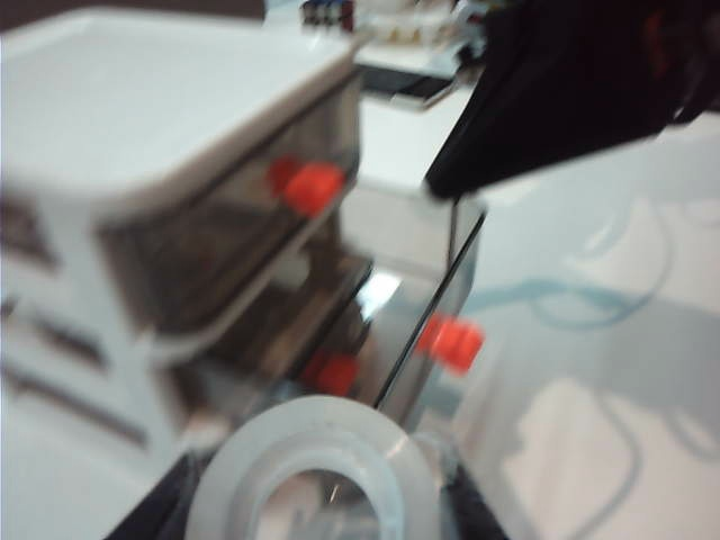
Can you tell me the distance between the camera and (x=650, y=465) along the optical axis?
0.770 ft

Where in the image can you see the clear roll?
(336, 422)

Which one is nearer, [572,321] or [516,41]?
[516,41]

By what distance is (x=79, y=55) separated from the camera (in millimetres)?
217

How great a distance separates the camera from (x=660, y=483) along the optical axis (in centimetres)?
22.8

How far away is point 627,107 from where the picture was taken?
0.597ft

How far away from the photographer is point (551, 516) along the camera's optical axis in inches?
8.62

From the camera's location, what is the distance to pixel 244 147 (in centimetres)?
16.2

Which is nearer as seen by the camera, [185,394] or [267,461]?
[267,461]

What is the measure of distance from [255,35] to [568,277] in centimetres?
23.7

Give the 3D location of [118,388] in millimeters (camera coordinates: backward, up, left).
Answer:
(-196, -45, 96)

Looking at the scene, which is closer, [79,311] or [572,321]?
[79,311]

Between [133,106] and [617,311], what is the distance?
0.913 feet

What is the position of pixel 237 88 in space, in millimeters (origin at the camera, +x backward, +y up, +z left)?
(-178, 63, 46)

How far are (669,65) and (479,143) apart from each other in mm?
70

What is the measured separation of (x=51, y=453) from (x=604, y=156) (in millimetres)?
460

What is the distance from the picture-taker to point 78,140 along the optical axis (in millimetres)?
150

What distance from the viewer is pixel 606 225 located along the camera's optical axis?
1.235ft
